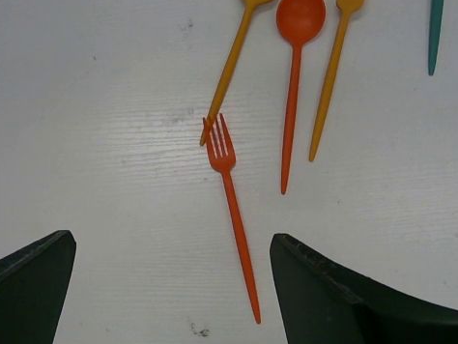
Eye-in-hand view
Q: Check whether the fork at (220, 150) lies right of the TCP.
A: yes
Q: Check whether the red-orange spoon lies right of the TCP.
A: yes
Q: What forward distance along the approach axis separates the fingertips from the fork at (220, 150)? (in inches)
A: 6.1 in
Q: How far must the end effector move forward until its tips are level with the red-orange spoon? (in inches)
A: 9.5 in
